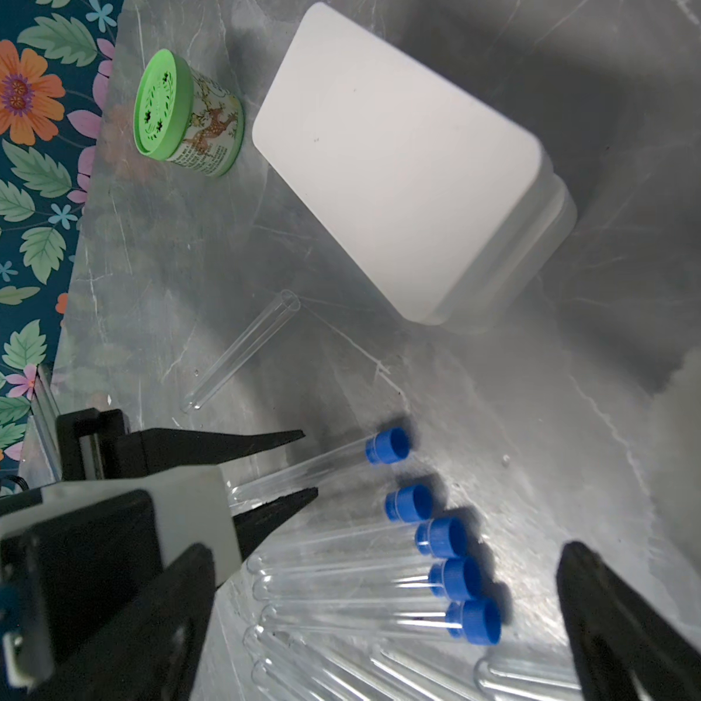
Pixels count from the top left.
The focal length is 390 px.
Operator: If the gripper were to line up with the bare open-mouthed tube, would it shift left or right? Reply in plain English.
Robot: With respect to the fingers, the bare open-mouthed tube is located on the left.
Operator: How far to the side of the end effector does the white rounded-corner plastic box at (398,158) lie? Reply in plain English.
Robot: To line the gripper up with the white rounded-corner plastic box, it needs to move 0.007 meters right.
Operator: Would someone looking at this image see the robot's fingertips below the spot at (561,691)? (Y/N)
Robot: N.
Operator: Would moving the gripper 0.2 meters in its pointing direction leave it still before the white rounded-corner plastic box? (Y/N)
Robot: N
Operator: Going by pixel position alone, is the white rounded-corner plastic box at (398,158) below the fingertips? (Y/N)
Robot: N.
